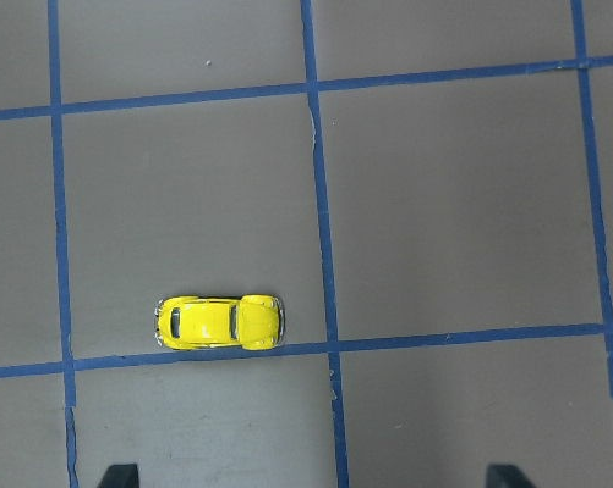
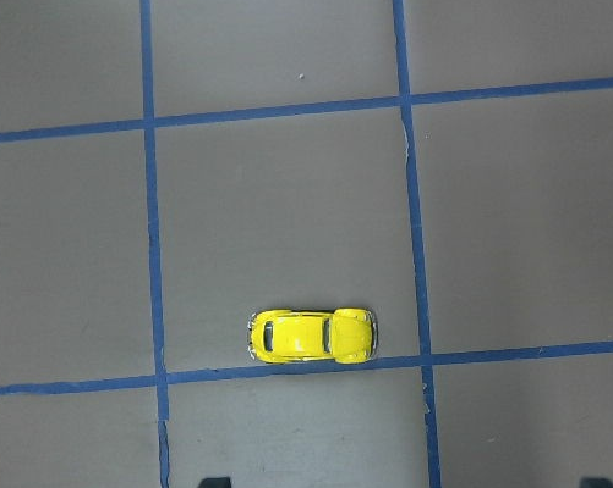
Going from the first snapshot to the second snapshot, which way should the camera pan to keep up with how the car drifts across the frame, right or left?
right
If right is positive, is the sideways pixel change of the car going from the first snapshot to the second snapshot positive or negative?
positive
